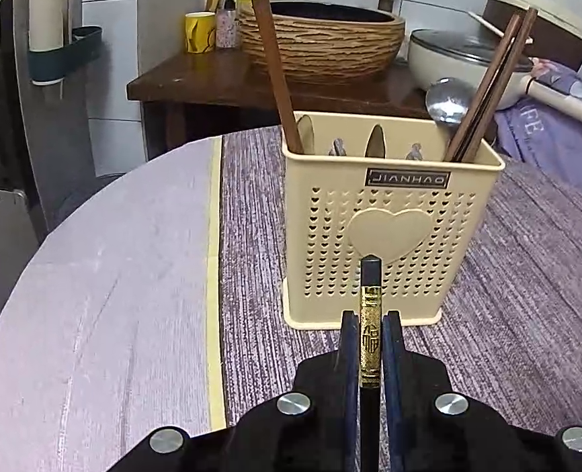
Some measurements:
Q: Can you tell how far point (254, 223) is from the camera (cm)?
A: approximately 43.6cm
Q: Hey, which is nearer the camera, point (111, 326) or point (342, 432)?
A: point (342, 432)
Q: Judging from the image, how far is point (128, 367) from point (342, 432) (cm)?
A: approximately 26.2cm
Q: need distance point (83, 338) to point (499, 379)
(Unit: cm)
A: approximately 33.6cm
